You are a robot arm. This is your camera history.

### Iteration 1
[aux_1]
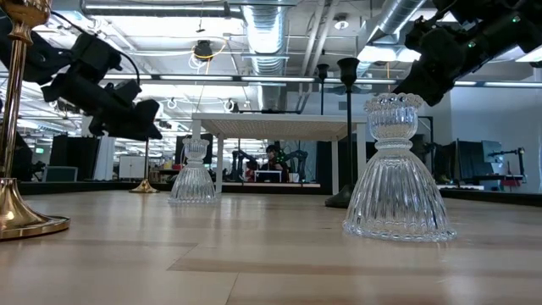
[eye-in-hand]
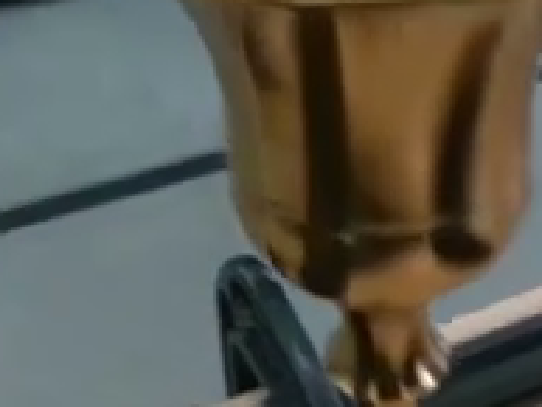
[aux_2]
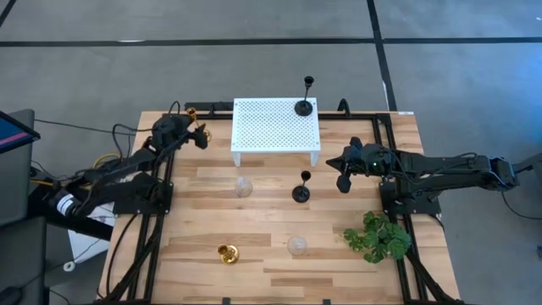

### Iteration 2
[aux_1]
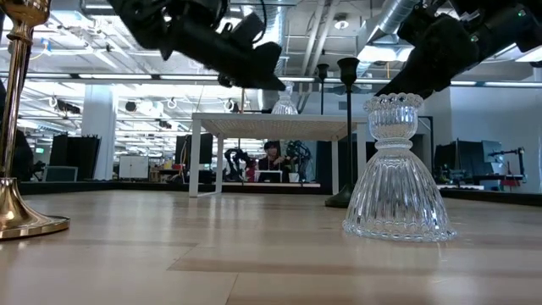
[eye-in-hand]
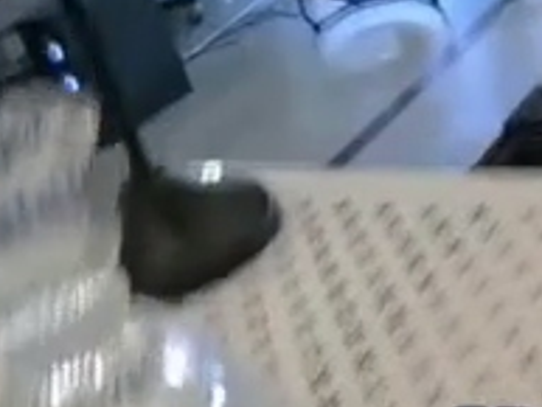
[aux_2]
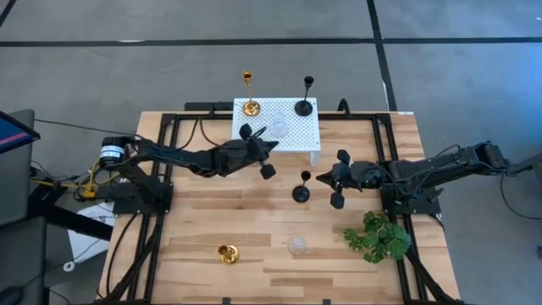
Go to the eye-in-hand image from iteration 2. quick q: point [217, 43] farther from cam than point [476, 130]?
Yep
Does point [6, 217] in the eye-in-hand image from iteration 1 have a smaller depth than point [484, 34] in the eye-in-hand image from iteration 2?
Yep
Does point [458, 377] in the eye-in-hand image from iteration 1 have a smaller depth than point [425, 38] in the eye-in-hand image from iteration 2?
Yep
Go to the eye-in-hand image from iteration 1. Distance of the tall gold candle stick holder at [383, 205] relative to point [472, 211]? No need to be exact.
8 mm
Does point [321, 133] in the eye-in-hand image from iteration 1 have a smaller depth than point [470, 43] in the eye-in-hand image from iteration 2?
Yep
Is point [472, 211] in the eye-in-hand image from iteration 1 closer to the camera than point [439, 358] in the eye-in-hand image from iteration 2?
Yep
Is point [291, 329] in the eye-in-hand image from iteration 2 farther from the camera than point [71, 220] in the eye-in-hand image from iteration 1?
Nope
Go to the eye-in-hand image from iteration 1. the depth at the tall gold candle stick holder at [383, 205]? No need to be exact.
71 mm
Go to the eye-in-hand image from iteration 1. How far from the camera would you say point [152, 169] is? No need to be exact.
1873 mm
